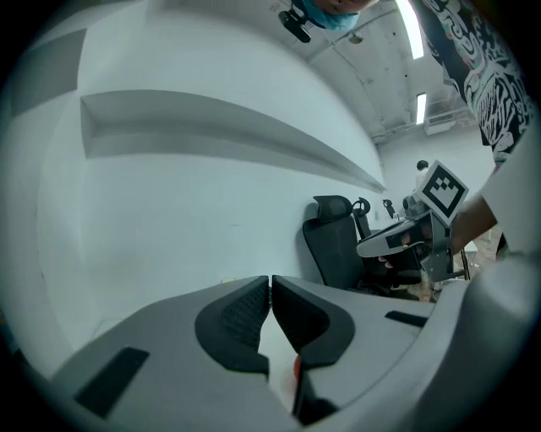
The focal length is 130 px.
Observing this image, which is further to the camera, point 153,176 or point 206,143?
point 206,143

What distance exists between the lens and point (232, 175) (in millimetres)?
535

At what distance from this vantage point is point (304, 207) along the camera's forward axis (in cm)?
78.9

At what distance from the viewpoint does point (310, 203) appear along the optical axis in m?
0.832

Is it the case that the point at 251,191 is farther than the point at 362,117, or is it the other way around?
the point at 362,117

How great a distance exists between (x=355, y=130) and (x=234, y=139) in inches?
77.58

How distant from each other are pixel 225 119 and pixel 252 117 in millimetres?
117

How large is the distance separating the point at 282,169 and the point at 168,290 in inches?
30.76

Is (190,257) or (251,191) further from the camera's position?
(251,191)

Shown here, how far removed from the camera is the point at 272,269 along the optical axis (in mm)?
602

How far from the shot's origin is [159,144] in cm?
36.0

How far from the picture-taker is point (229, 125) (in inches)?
19.70

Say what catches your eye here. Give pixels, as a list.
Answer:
- apple (296, 365)

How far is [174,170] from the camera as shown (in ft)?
1.301

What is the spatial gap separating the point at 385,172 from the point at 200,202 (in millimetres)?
4983

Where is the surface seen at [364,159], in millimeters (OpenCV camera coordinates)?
(1328, -786, 1483)

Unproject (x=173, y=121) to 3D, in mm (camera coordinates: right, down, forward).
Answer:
(-399, -386, 380)

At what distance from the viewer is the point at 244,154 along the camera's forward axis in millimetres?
579
